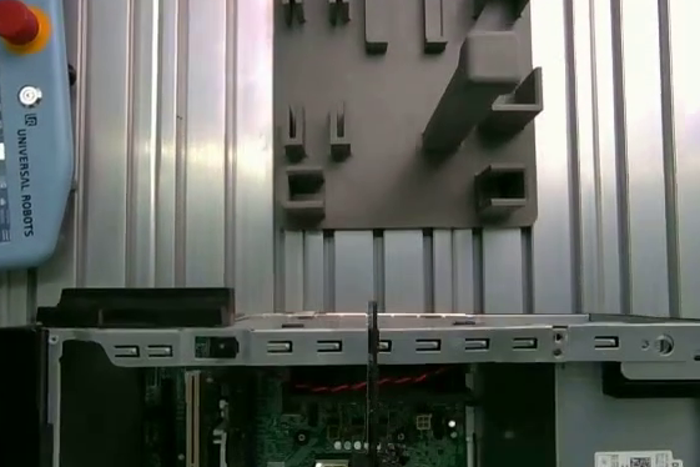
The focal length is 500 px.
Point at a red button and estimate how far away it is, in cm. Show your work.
Pixel: (14, 20)
Edge pixels: (3, 38), (24, 4)
Size in the image = √((24 - 3)² + (38 - 4)²) = 40 px
True size ≈ 2.8 cm
Depth = focal length × true size / size in the image = 500 × 2.8 / 40 = 35.0 cm
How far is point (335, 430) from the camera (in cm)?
37.0
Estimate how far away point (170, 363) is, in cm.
21.9
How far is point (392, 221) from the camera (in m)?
0.389
